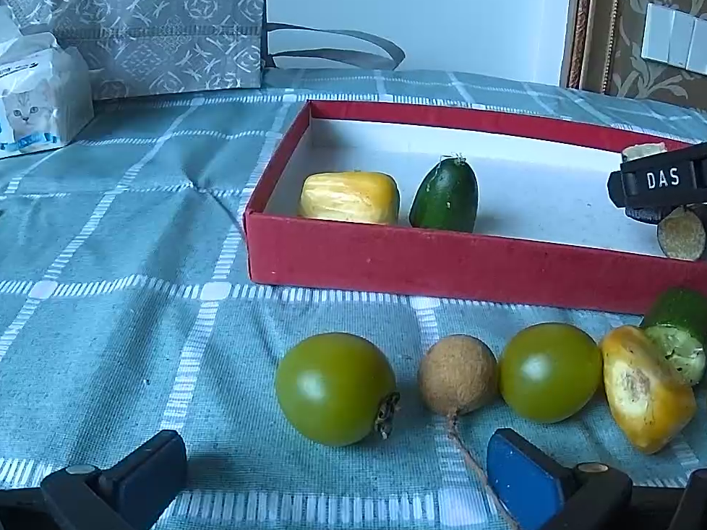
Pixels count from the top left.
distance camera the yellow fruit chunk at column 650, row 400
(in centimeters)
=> 14.3 centimeters
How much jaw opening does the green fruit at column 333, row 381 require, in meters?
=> 0.035 meters
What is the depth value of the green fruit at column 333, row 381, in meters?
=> 0.151 meters
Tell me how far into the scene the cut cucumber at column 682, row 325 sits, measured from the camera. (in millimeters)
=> 173 millimeters
